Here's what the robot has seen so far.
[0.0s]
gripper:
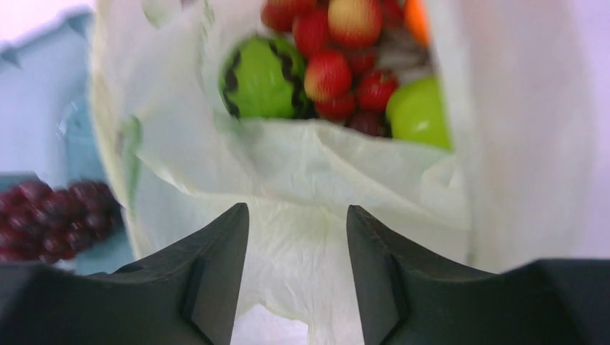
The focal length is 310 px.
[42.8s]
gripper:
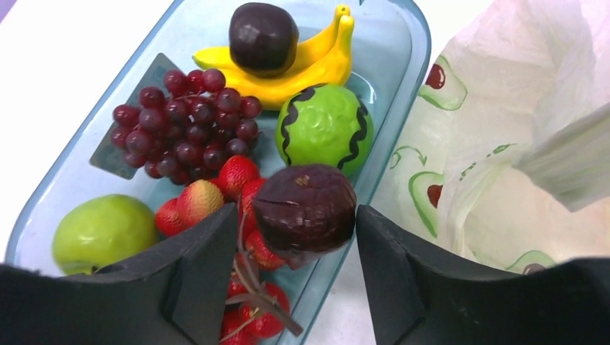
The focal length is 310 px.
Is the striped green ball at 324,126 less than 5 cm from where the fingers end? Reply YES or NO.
NO.
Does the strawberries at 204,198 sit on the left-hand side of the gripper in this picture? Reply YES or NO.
YES.
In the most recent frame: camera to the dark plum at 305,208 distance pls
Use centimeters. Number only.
12.9
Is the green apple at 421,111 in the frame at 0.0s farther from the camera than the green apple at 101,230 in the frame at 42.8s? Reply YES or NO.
NO.
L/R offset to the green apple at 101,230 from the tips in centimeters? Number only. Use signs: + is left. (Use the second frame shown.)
+15.6
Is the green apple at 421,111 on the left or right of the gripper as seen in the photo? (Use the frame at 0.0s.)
right
